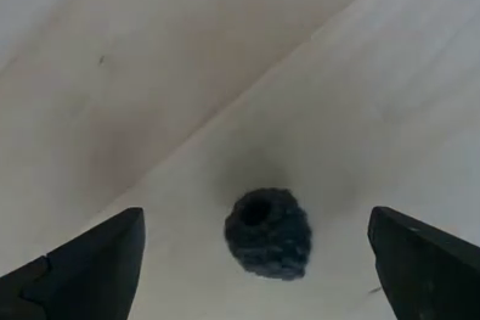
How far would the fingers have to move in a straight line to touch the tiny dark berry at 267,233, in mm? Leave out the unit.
10
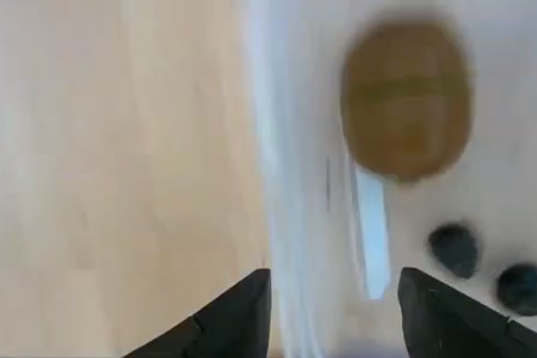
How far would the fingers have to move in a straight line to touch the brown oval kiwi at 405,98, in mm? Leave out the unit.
78
